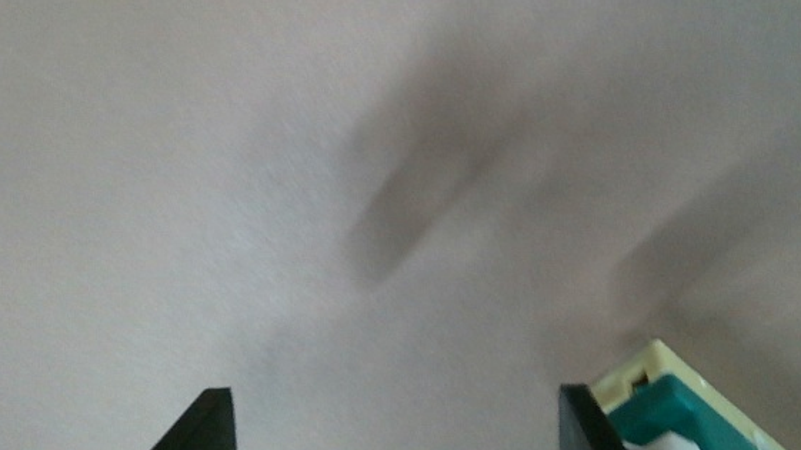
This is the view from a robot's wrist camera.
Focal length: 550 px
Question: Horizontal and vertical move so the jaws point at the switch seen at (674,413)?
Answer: 8.0 centimetres right and 0.3 centimetres down

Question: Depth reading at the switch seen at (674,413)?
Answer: 15.9 centimetres

